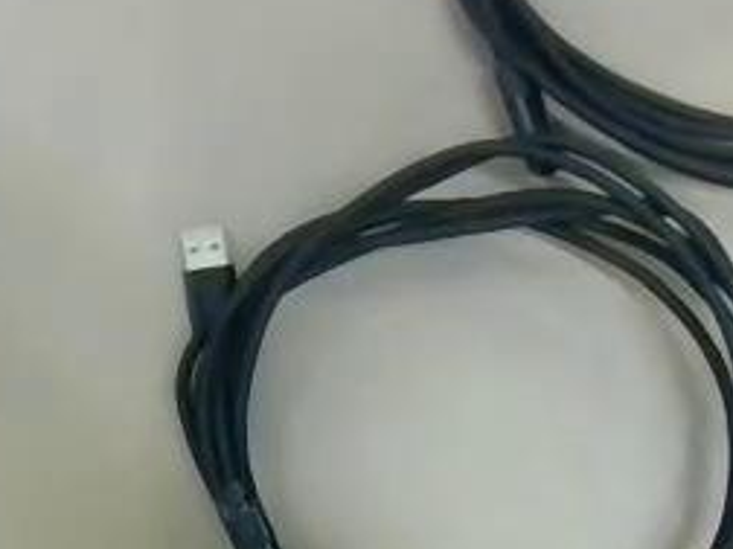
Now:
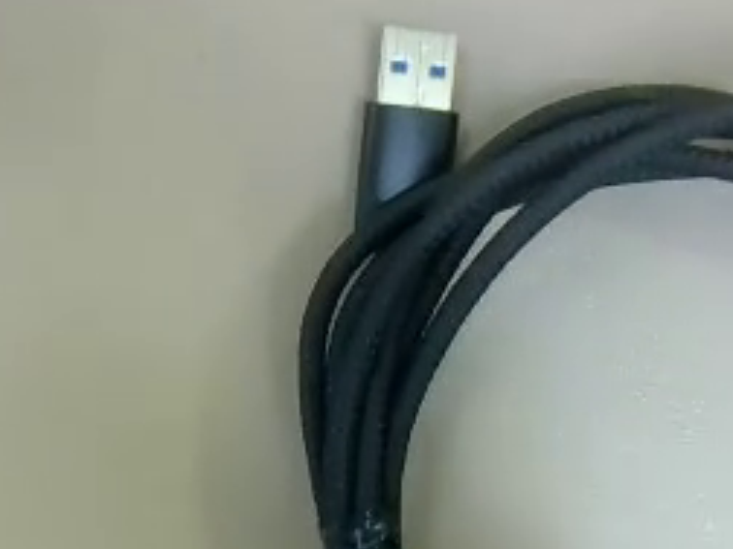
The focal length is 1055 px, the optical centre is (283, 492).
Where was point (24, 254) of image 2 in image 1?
[27, 398]
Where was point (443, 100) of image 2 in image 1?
[222, 259]
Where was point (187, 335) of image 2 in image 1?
[123, 420]
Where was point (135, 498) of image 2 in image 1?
[115, 521]
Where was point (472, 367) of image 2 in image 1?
[280, 395]
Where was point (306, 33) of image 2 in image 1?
[146, 242]
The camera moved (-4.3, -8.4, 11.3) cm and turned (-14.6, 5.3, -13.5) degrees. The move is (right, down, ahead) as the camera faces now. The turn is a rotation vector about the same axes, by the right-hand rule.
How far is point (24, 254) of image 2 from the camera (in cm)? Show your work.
Same point in image 1: (27, 398)
Lens distortion: too large to triangulate
Estimated depth ≈ 16.9 cm
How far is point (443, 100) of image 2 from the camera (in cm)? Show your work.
Same point in image 1: (222, 259)
Lens distortion: too large to triangulate
Estimated depth ≈ 15.5 cm
